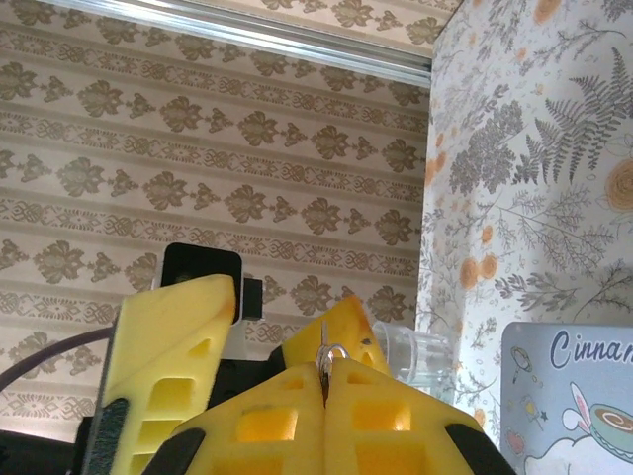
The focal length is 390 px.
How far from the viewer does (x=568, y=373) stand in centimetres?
22.1

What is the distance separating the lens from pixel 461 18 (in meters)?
0.598

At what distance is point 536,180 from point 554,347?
0.205 meters

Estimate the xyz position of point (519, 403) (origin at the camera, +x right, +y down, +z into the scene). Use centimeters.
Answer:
(13.4, 11.1, 25.6)

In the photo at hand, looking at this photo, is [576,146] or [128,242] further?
[128,242]

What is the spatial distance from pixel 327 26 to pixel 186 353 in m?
0.734

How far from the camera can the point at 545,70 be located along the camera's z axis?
389mm

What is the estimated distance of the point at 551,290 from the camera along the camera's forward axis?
340 millimetres

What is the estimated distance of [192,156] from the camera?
0.669 m

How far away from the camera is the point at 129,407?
95mm

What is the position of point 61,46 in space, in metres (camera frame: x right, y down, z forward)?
(-0.446, -0.331, 0.661)

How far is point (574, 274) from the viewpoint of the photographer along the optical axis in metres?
0.318

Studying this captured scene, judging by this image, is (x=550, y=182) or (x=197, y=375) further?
(x=550, y=182)

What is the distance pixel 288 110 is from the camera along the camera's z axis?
71.6cm

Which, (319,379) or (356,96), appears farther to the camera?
(356,96)

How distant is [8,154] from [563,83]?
77.7 centimetres

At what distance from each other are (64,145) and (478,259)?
661 mm
